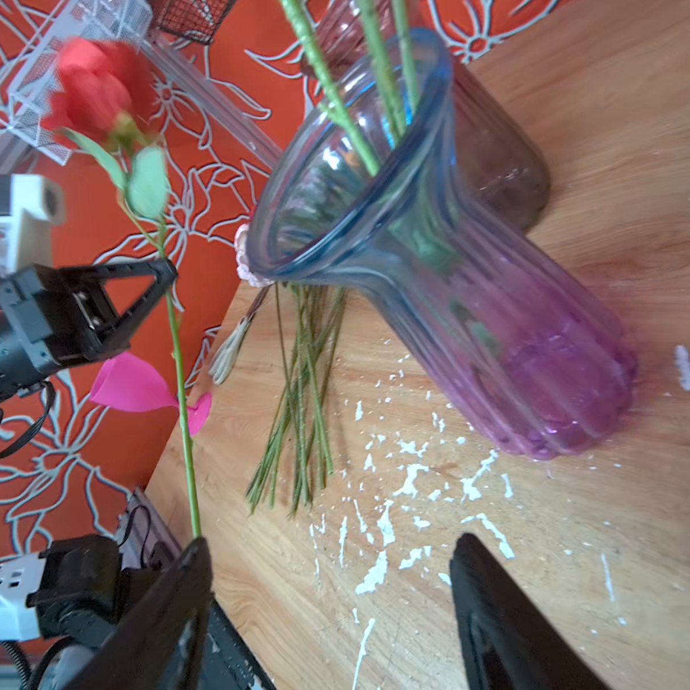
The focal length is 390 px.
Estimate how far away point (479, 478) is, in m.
0.277
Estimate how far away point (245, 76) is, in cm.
75.7
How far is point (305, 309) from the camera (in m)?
0.550
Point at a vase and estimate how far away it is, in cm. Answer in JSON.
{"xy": [514, 338], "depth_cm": 18.0}
